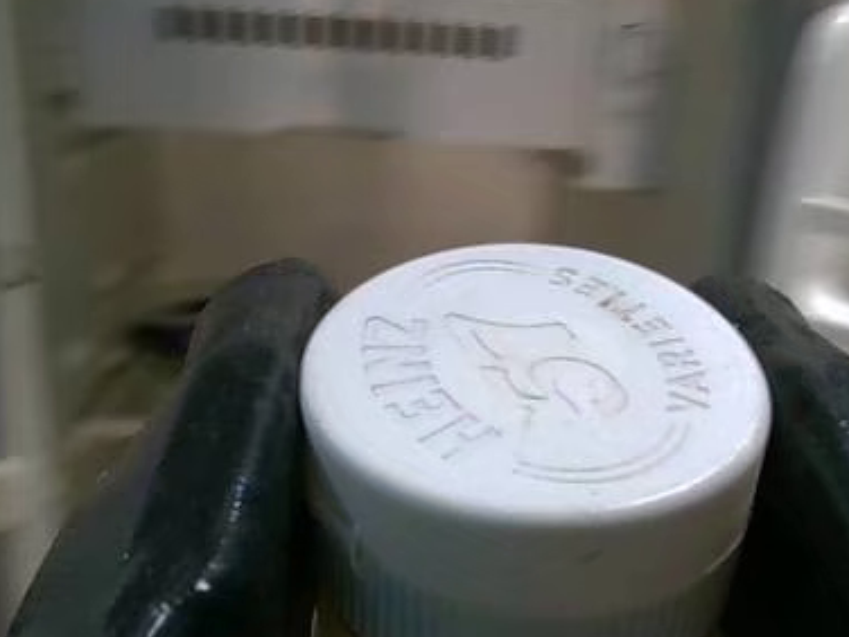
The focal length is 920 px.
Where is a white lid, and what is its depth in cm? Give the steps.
Position in the image: (538, 421)
Endpoints: (314, 473), (755, 473)
Span in pixels = 755 - 314 = 441 px
Real span ≈ 3.1 cm
Distance = focal length * real span / span in pixels = 920 * 3.1 / 441 = 6.5 cm
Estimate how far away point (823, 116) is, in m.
0.368
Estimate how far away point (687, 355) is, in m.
0.073
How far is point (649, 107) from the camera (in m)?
0.531
